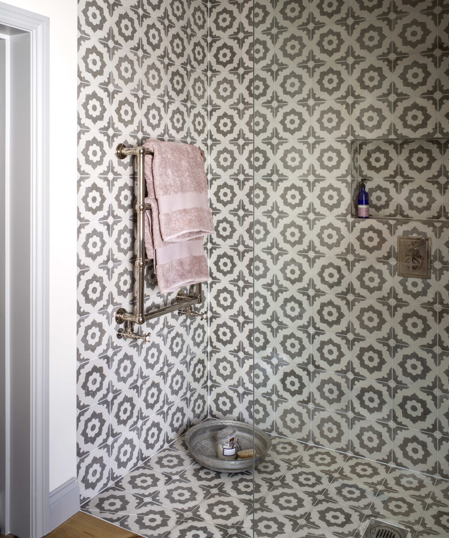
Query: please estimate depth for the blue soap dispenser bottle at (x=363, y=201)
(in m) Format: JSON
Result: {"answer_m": 3.627}
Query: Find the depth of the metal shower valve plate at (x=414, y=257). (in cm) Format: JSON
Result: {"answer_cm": 359.6}
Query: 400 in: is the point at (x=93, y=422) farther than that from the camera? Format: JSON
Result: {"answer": false}
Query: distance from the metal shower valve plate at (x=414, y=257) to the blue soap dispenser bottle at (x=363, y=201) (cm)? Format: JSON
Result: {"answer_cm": 36.0}
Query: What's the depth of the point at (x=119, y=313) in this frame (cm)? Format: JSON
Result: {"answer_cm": 515.6}
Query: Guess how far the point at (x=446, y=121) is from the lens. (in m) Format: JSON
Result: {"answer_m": 3.461}
